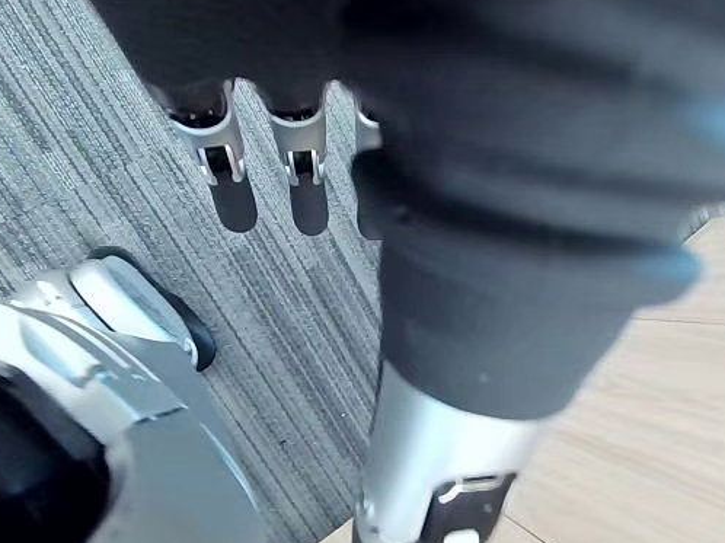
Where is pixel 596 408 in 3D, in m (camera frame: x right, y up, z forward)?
(0.333, -0.195, 0.612)

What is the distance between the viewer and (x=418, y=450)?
0.087 m

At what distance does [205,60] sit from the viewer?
0.080 meters

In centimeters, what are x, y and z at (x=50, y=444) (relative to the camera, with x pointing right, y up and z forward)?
(-8.9, -4.9, 12.2)

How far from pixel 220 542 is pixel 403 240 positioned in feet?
0.356

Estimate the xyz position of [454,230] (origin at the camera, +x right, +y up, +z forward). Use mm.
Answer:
(14, 6, 65)

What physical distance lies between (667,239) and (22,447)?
15.8 centimetres

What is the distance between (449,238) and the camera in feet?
0.214

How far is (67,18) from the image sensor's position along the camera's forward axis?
54.5cm

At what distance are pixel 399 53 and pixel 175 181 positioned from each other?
587 mm

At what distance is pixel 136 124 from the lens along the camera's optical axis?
1.868 ft

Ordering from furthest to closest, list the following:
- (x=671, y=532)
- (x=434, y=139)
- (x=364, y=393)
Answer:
1. (x=364, y=393)
2. (x=671, y=532)
3. (x=434, y=139)

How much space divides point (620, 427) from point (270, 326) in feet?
1.602

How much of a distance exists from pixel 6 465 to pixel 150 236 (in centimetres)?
50.0

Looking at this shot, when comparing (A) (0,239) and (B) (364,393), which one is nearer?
(A) (0,239)

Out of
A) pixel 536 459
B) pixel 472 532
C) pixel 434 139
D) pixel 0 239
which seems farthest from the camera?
pixel 536 459

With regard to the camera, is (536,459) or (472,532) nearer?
(472,532)

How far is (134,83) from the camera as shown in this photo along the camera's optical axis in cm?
57.0

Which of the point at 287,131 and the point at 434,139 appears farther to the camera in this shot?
the point at 287,131

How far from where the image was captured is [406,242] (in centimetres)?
6.9

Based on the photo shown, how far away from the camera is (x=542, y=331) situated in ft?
0.234

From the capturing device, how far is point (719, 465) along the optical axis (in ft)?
1.452

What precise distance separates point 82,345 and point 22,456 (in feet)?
0.210
